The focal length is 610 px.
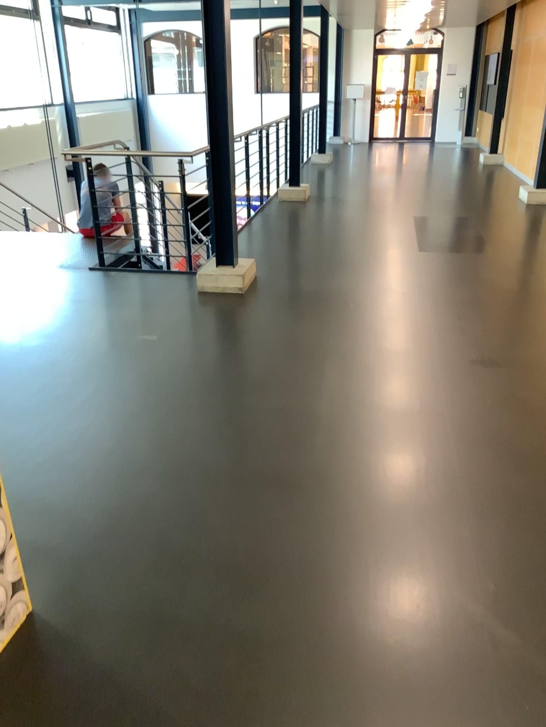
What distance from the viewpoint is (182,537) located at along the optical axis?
7.21ft

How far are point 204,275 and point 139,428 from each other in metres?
2.19

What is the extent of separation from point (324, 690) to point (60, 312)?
11.2 ft

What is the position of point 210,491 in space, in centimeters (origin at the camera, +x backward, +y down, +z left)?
(-244, 55, 25)

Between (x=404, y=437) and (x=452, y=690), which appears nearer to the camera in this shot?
(x=452, y=690)

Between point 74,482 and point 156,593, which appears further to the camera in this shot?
point 74,482

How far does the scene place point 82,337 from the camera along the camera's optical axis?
3.89 metres

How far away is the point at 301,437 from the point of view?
2793 mm

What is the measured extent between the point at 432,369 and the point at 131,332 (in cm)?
192

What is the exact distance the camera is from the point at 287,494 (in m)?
2.42

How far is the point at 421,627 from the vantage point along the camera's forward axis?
1.82m

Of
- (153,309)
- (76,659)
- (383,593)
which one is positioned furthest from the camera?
(153,309)

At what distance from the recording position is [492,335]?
3.87m

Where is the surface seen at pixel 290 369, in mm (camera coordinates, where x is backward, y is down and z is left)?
(-3455, 78, -104)

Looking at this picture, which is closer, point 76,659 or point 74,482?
point 76,659

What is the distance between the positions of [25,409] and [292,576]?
1744 millimetres

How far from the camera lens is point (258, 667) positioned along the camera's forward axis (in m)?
1.70

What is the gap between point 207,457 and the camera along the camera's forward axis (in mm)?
2656

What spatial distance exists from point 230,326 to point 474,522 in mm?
2232

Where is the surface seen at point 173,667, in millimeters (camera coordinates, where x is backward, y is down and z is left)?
(-1700, 875, 276)

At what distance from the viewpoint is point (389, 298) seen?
448 cm

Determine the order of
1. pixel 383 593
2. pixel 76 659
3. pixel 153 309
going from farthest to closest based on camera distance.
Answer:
1. pixel 153 309
2. pixel 383 593
3. pixel 76 659

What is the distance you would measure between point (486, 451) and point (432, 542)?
2.24 ft
